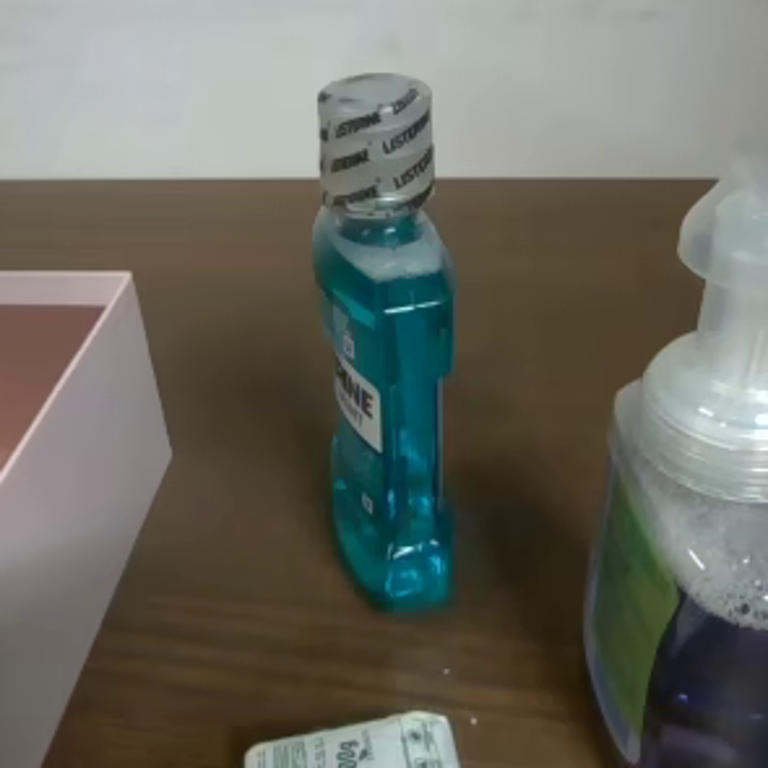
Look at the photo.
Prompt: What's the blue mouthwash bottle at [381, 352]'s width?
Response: To fit around the blue mouthwash bottle at [381, 352], the fingers should spread 36 mm.

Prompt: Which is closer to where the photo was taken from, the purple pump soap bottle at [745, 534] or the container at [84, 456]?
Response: Checking the purple pump soap bottle at [745, 534] against the container at [84, 456], the one with less depth is the purple pump soap bottle.

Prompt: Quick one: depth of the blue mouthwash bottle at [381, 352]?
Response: By my estimate, the blue mouthwash bottle at [381, 352] is 235 mm from the camera.

